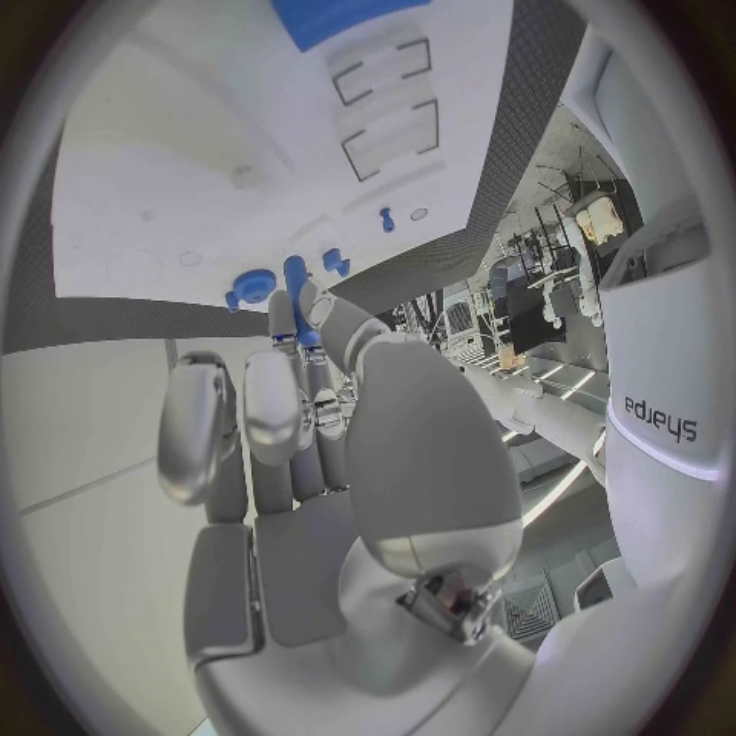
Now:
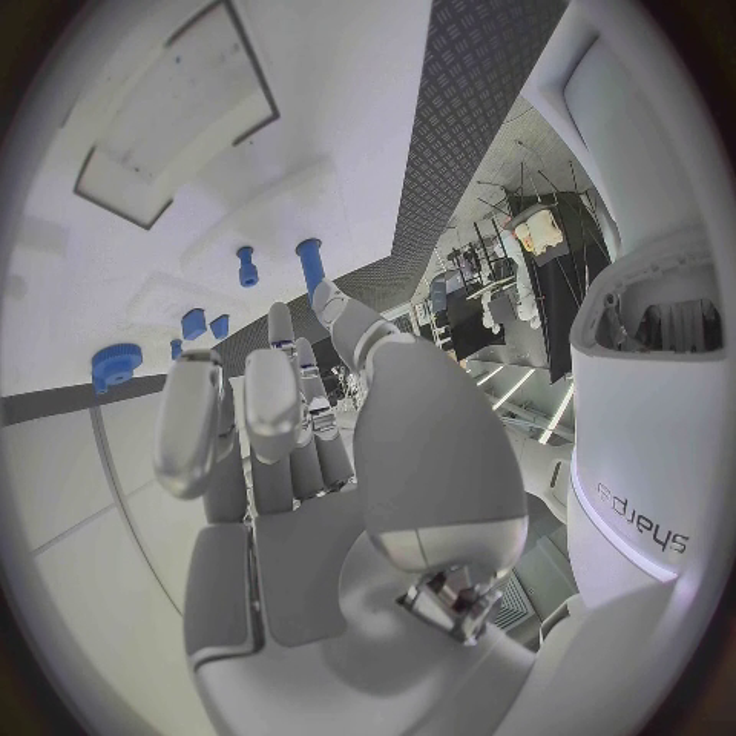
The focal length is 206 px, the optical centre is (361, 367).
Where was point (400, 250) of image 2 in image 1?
[473, 223]
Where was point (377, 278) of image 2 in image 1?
[452, 248]
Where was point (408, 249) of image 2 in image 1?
[478, 223]
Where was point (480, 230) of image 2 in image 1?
[542, 216]
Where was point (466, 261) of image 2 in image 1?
[528, 248]
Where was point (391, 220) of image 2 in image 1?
[468, 200]
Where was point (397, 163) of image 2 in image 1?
[475, 164]
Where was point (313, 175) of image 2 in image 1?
[429, 170]
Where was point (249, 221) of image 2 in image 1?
[390, 191]
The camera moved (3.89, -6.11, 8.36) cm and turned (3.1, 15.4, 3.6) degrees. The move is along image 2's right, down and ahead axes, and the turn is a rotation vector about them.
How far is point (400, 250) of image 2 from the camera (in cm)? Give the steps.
Match in image 1: (473, 223)
Lens distortion: too large to triangulate
Estimated depth ≈ 25.3 cm
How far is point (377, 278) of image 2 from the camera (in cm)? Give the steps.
Match in image 1: (452, 248)
Lens distortion: too large to triangulate
Estimated depth ≈ 32.0 cm
